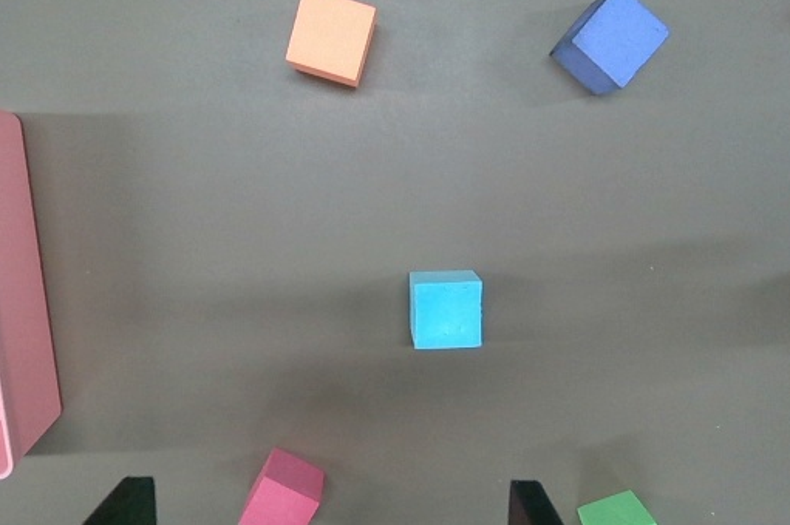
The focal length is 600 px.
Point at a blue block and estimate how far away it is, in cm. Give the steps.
Location: (617, 36)
Opposite edges: (581, 15), (639, 68)
Size in pixels = √((639 - 581)² + (68 - 15)²) = 79 px
Actual size ≈ 6.5 cm
Depth = focal length × actual size / size in pixels = 600 × 6.5 / 79 = 49.4 cm
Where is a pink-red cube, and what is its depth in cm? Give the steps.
Location: (286, 491)
Opposite edges: (253, 485), (313, 515)
Size in pixels = √((313 - 253)² + (515 - 485)²) = 67 px
Actual size ≈ 6.2 cm
Depth = focal length × actual size / size in pixels = 600 × 6.2 / 67 = 55.5 cm
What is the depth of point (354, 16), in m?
0.477
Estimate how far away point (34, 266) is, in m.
0.557
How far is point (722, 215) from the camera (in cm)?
57.5
